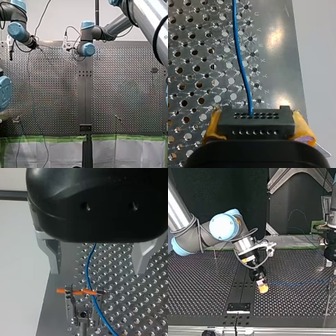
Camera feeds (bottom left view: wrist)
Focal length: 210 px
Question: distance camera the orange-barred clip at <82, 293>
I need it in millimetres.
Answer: 175

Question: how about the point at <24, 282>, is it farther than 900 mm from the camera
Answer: No.

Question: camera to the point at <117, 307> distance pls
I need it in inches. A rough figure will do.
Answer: 14

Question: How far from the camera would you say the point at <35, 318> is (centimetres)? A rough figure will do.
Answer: 34

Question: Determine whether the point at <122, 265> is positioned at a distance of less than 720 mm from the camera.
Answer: Yes.

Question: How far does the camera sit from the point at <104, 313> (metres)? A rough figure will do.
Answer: 0.34

